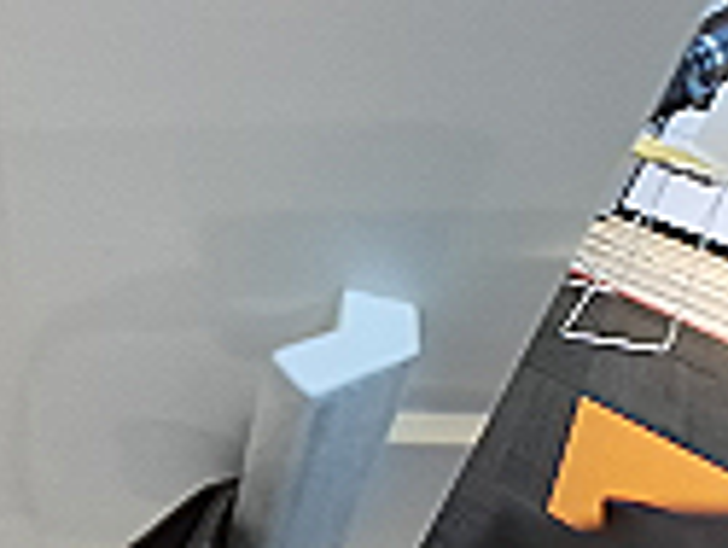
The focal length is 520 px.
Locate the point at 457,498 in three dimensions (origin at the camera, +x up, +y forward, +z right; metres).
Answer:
(-0.603, 1.406, 0.248)

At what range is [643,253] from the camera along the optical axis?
319.4 cm

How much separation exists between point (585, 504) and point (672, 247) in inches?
94.95

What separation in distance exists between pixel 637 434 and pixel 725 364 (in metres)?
0.885

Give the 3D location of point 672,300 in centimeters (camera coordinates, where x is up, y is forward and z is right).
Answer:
(-13.6, 278.7, 157.4)

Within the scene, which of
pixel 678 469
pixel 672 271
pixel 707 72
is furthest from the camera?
pixel 672 271

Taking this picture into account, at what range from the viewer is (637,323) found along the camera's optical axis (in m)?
2.518

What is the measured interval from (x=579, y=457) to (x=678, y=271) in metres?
1.914

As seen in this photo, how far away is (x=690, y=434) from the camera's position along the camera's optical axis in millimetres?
1938

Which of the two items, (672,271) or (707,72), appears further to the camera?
(672,271)

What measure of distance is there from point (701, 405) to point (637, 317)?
1.828 ft

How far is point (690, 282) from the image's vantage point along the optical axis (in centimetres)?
303.8

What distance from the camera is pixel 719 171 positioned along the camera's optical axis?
76.59 inches

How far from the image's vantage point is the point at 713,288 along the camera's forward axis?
9.982 feet

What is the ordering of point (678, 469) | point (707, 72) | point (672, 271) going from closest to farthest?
point (707, 72)
point (678, 469)
point (672, 271)

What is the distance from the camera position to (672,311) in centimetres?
268.6

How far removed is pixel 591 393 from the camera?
77.82 inches

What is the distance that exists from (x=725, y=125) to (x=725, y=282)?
170.2cm

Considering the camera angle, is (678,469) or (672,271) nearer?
(678,469)

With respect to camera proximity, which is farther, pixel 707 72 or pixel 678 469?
pixel 678 469

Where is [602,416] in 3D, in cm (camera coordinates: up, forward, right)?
(-50.3, 188.4, 83.5)

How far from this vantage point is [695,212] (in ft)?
11.497

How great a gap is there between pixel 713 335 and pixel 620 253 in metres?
0.657
